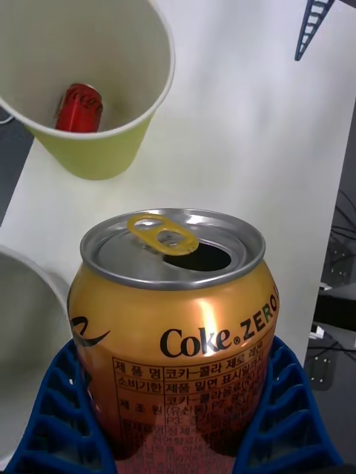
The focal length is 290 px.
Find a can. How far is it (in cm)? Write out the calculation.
Location: (79, 107)
Endpoints: (61, 104), (101, 113)
Size in pixels = √((101 − 61)² + (113 − 104)²) = 41 px
Real size ≈ 6.3 cm
Distance from the camera = focal length × real size ÷ size in pixels = 290 × 6.3 ÷ 41 = 44.6 cm
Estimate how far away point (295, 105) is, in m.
0.636
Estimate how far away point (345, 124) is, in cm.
65.7
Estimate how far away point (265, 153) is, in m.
0.607
